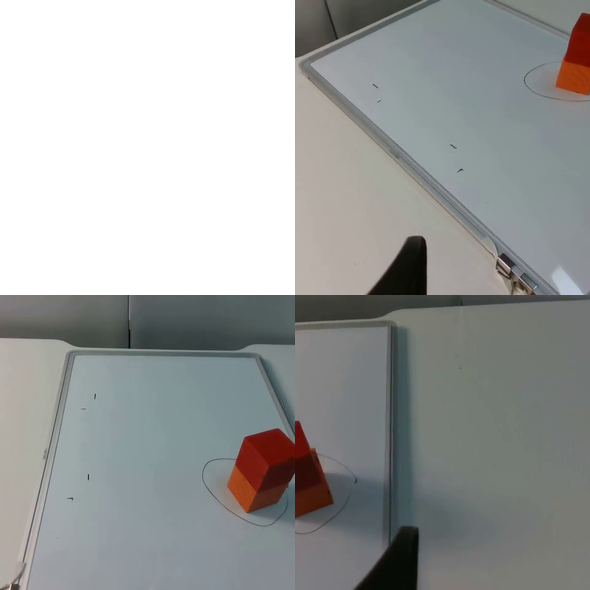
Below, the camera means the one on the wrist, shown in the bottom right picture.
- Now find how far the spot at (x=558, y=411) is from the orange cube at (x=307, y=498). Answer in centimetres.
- 34.8 centimetres
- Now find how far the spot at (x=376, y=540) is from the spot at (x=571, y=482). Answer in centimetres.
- 23.6 centimetres
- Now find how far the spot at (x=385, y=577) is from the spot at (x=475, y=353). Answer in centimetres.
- 57.3 centimetres
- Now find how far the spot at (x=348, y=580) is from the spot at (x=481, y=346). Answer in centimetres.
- 43.2 centimetres
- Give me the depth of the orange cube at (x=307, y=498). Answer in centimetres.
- 39.8 centimetres
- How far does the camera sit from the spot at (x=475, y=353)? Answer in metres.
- 0.624 metres
